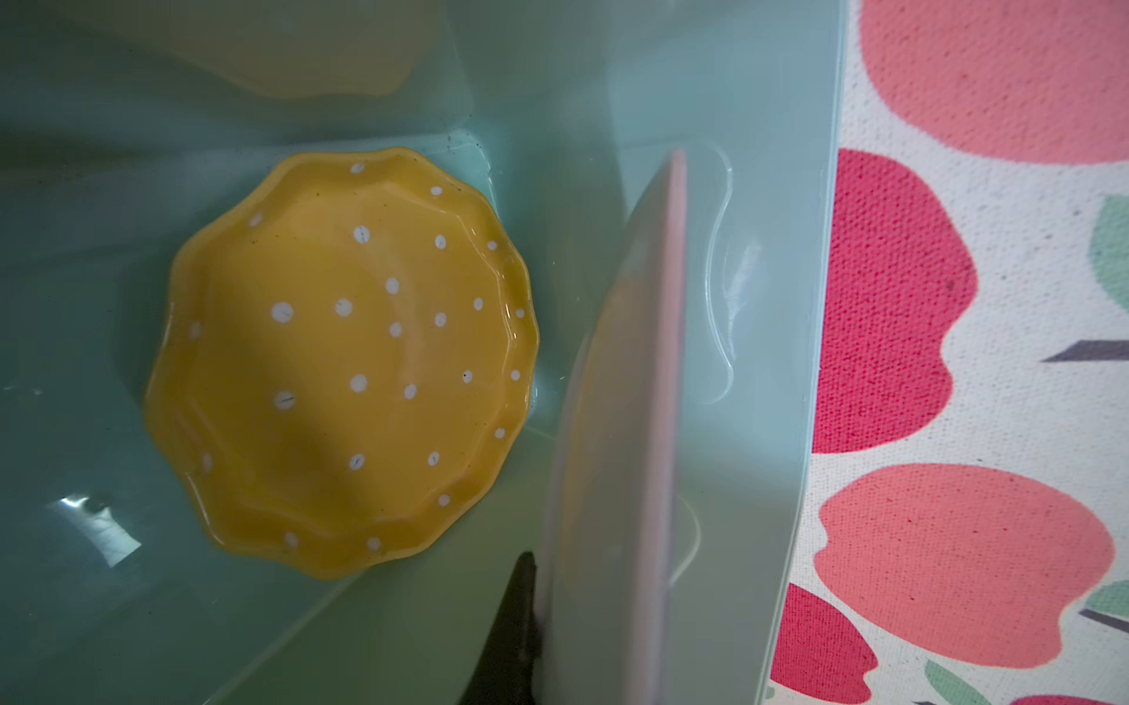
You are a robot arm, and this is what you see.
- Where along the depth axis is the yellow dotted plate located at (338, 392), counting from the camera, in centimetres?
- I'd say 18.8 centimetres.
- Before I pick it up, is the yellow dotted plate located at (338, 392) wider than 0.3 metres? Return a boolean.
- false
